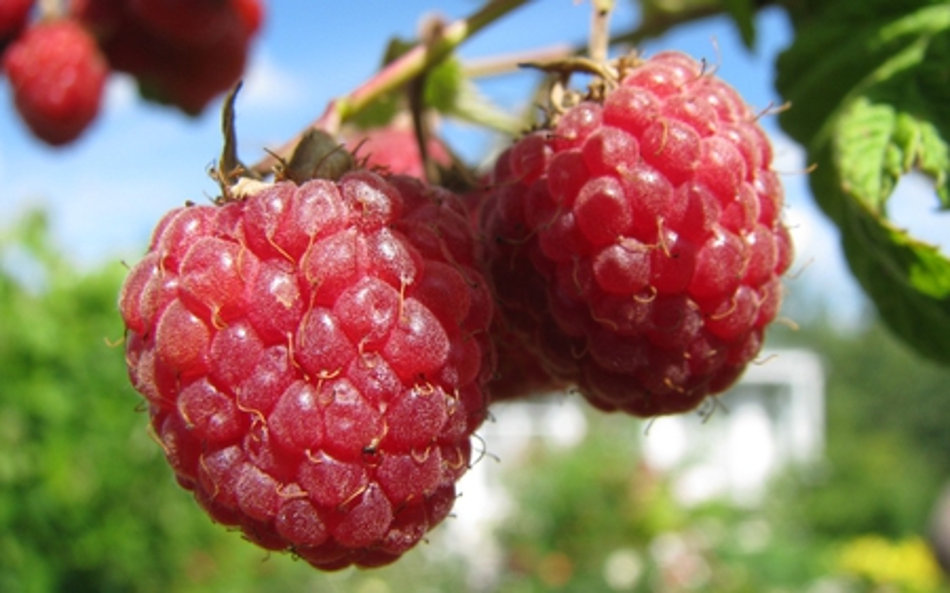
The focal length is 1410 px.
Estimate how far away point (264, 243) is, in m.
0.076
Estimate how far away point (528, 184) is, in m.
0.084
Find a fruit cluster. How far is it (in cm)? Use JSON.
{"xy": [450, 307], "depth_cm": 7.6}
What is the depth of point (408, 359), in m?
0.075
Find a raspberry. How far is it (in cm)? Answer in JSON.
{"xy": [315, 359], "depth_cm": 7.4}
